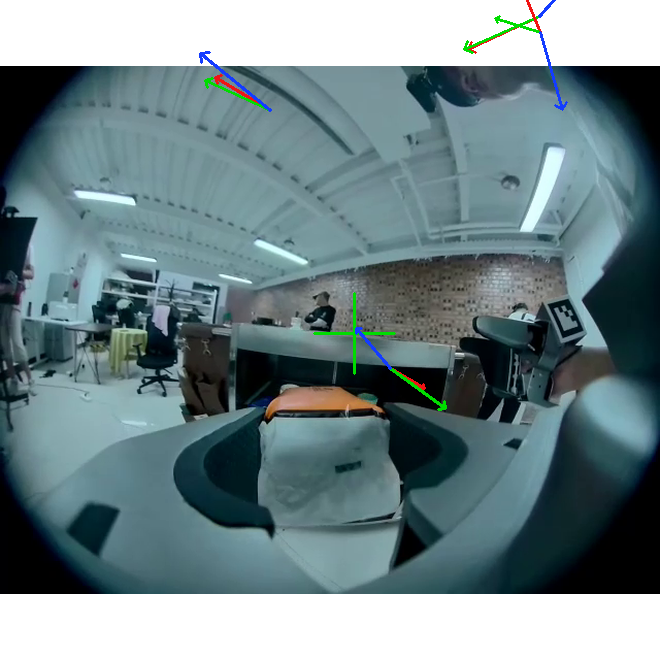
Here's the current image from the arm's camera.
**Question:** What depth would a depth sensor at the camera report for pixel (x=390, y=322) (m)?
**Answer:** 2.64 meters

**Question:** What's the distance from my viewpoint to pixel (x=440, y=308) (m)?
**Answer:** 2.10 meters

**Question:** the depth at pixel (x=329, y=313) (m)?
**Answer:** 2.39 meters

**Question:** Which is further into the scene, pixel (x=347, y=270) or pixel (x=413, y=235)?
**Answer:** pixel (x=347, y=270)

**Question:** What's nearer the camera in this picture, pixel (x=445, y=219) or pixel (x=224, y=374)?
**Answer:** pixel (x=224, y=374)

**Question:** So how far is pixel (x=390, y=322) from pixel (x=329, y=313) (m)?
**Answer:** 1.11 meters

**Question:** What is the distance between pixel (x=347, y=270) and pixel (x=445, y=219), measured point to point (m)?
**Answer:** 2.13 meters

